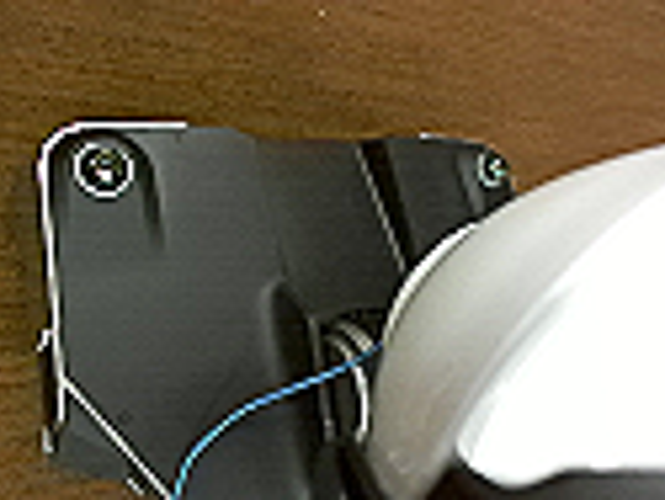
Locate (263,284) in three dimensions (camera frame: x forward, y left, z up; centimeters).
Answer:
(50.1, 7.3, -3.6)

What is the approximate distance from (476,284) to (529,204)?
0.040 meters

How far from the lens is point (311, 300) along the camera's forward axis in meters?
0.555

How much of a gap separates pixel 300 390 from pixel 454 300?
0.341 m

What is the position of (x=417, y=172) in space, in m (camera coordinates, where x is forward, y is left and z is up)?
(0.678, -0.117, 0.107)

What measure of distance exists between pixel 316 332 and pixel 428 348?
1.018 ft

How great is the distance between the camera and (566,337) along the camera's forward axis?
0.164 m

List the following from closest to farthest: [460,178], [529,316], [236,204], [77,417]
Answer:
1. [529,316]
2. [77,417]
3. [236,204]
4. [460,178]

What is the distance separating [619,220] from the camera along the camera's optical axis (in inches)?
5.70

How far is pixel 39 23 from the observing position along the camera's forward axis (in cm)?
59.9

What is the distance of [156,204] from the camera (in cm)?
47.8

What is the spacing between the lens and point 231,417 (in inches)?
17.24

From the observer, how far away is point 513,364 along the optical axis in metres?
0.152

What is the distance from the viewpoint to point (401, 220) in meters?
0.645

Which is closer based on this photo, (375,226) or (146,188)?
(146,188)

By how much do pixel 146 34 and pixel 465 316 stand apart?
2.217 ft

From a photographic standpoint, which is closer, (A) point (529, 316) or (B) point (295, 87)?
(A) point (529, 316)

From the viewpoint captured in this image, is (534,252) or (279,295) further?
(279,295)

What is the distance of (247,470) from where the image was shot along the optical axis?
437 millimetres

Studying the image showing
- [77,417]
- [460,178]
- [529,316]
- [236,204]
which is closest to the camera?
[529,316]

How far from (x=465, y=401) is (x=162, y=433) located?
13.91 inches

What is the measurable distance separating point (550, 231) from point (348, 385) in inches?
12.56

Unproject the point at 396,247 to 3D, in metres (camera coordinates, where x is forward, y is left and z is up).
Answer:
(0.647, -0.084, 0.004)
